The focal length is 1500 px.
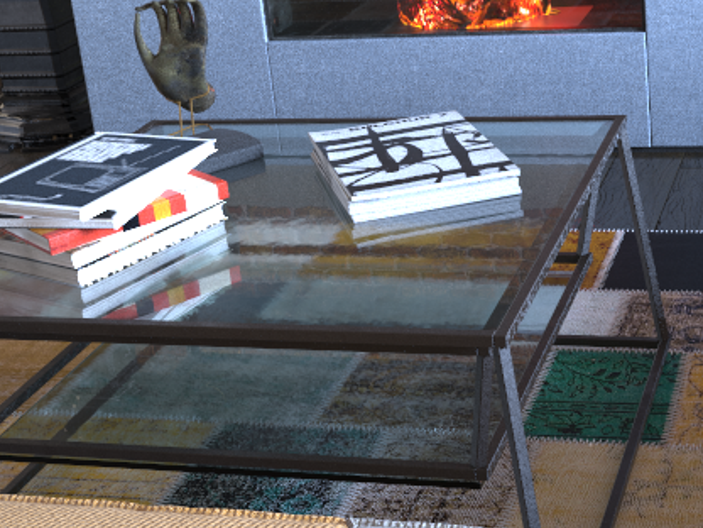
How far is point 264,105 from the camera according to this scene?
11.6ft

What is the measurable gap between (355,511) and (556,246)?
1.65 feet

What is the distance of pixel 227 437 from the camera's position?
1.83 m

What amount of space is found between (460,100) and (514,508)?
1.57 metres

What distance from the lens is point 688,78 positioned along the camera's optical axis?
317 centimetres

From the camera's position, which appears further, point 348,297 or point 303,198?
point 303,198

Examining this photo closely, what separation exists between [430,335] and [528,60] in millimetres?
1852

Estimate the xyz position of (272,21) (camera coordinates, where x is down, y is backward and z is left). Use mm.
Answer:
(-560, -3460, 180)

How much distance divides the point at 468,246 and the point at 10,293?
1.75ft

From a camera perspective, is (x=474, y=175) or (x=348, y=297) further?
(x=474, y=175)

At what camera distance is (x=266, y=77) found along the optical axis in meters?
3.50

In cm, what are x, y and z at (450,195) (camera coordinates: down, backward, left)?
(-9, -188, -12)

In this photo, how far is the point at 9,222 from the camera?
1.78m

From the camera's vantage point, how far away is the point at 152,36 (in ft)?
11.7

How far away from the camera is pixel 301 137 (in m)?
2.23

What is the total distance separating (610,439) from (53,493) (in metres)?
0.78

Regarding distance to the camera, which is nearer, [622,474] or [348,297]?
[348,297]

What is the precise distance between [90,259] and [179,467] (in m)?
0.26

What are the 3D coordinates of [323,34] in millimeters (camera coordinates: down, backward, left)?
(-526, -3432, 63)

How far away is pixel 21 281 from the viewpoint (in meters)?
1.81

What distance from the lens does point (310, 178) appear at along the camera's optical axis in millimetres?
2049
